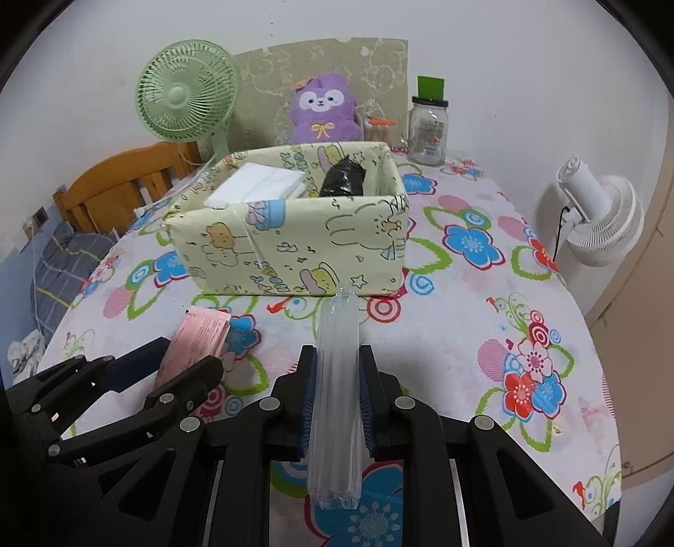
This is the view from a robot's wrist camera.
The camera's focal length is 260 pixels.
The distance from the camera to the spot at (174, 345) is 139 millimetres.
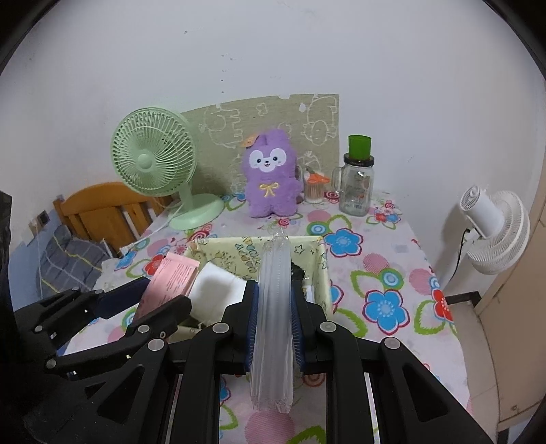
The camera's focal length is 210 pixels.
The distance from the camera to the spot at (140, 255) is 445 millimetres.
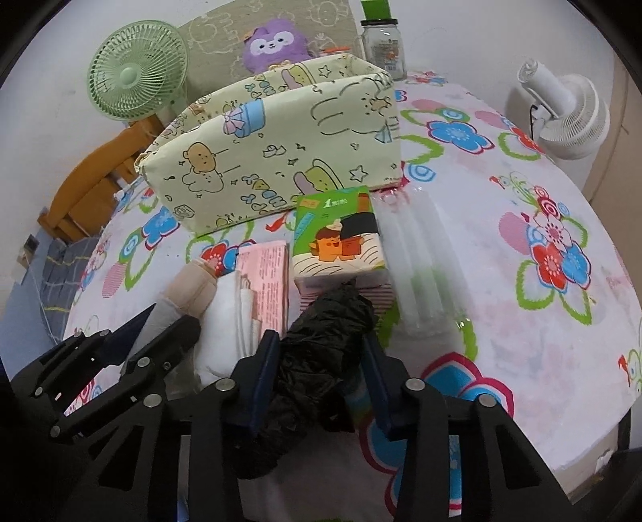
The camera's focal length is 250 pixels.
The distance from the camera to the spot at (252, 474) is 80 millimetres.
